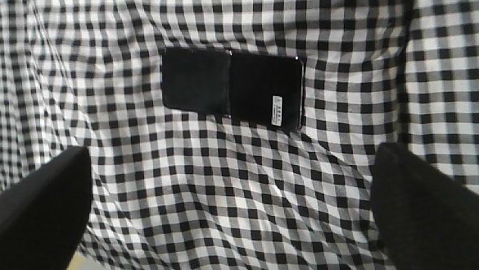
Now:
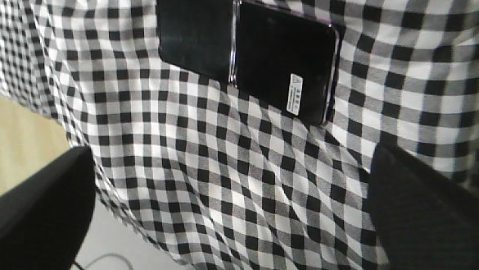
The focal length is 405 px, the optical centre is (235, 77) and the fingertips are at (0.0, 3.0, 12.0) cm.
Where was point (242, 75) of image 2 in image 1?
[235, 105]
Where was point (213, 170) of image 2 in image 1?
[218, 184]
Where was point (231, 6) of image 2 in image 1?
[223, 57]
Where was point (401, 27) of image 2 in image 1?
[341, 51]
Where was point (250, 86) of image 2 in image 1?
[241, 112]
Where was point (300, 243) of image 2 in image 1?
[293, 224]
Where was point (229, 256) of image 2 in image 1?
[235, 259]
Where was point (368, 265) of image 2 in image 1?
[345, 223]
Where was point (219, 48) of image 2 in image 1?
[215, 88]
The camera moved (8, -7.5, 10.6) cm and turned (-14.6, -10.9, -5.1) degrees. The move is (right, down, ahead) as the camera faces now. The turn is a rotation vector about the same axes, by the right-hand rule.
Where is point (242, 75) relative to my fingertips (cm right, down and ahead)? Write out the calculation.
Same point in image 1: (235, 105)
Lens distortion: small
With the camera's turn undone = (235, 105) rotated by (14.6, 10.9, 5.1) degrees = (316, 4)
Shift in x = 316 - 242 = 74 px
Pixels from centre = 316 - 235 = 81 px
Depth = (focal length * move right - pixels from centre * move ahead) / shift = (405 * 8 - 81 * 10.6) / 74 = (3240 - 858.6) / 74 = 2381.4 / 74 = 32.2 cm
Right of the camera = (x - centre x) * depth / focal length = (242 - 235) * 32.2 / 405 = 0.6 cm
Down from the camera = (y - centre y) * depth / focal length = (75 - 77) * 32.2 / 405 = -0.2 cm
From the fingertips = (right, down, depth) - fingertips = (0.6, -0.2, 32.2) - (0.0, 3.0, 12.0) = (0.6, -3.2, 20.2) cm
Between the fingers? no
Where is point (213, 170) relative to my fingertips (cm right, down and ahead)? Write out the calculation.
Same point in image 1: (218, 184)
Lens distortion: small
With the camera's turn undone = (218, 184) rotated by (14.6, 10.9, 5.1) degrees = (290, 80)
Shift in y = 80 - 170 = -90 px
Pixels from centre = 80 - 77 = 3 px
Depth = (focal length * move down - pixels from centre * move ahead) / shift = (405 * (-7.5) - 3 * 10.6) / (-90) = (-3037.5 - 31.8) / (-90) = -3069.3 / (-90) = 34.1 cm
Right of the camera = (x - centre x) * depth / focal length = (213 - 235) * 34.1 / 405 = -1.9 cm
Down from the camera = (y - centre y) * depth / focal length = (170 - 77) * 34.1 / 405 = 7.8 cm
From the fingertips = (right, down, depth) - fingertips = (-1.9, 7.8, 34.1) - (0.0, 3.0, 12.0) = (-1.9, 4.8, 22.1) cm
Between the fingers? no
